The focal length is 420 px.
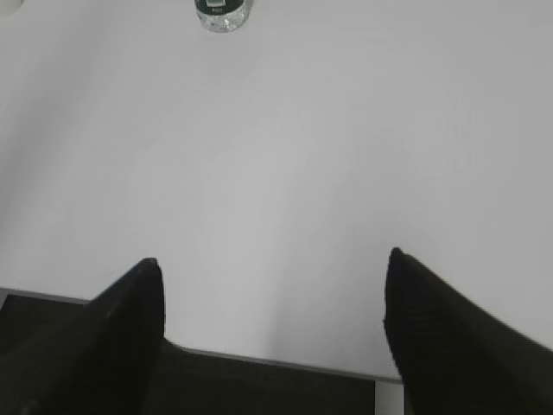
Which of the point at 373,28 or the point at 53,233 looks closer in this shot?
the point at 53,233

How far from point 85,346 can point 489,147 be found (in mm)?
422

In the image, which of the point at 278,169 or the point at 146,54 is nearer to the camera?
the point at 278,169

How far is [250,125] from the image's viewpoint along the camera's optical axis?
44.2 cm

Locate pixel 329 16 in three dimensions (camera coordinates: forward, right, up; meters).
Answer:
(0.527, 0.063, 0.216)

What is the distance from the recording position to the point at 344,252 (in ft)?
1.20

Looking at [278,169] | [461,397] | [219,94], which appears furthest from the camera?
[219,94]

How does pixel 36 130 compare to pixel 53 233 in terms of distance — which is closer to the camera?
pixel 53 233

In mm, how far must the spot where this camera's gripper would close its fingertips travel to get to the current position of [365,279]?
246

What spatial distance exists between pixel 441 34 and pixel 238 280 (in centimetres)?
37.5

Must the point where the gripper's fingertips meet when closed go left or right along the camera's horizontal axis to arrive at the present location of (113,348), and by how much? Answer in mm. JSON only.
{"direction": "left", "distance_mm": 32}

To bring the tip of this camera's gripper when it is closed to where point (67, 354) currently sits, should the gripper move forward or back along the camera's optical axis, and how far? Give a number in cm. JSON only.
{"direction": "back", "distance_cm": 4.7}

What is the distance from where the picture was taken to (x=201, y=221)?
15.15 inches

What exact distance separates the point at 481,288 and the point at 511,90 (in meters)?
0.23

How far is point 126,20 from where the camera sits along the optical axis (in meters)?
0.53

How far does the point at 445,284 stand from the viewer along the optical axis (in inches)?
3.91

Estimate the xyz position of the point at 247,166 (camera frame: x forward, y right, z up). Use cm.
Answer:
(41.5, -3.1, 2.5)

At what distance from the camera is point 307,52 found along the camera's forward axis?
19.54 inches

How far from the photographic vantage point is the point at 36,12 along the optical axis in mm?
548

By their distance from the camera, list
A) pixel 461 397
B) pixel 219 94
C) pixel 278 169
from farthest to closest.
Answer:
pixel 219 94 > pixel 278 169 > pixel 461 397

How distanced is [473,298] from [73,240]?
342mm

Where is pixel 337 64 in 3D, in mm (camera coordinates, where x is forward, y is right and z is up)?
(483, 67, 145)

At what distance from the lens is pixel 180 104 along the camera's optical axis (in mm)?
460

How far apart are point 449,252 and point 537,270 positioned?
0.07m

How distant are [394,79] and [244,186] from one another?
20.9cm

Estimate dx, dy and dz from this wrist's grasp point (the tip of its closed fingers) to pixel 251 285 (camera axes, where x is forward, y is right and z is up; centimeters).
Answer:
(23.1, -2.2, -5.3)

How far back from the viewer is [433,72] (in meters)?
0.47
